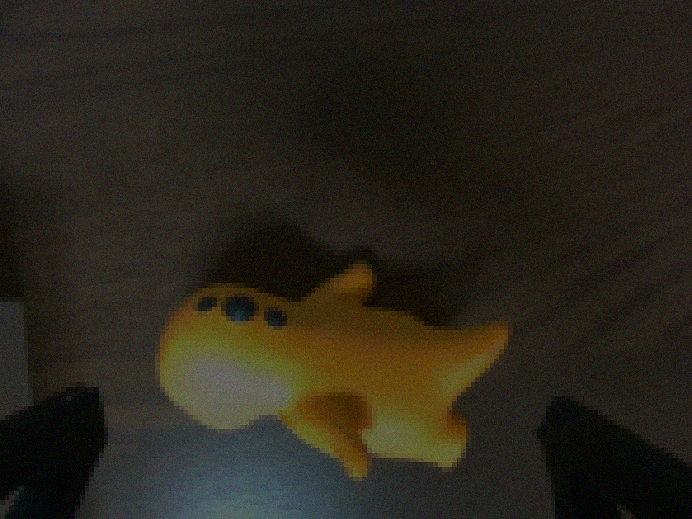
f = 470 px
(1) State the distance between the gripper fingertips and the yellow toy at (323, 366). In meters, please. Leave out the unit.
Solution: 0.092
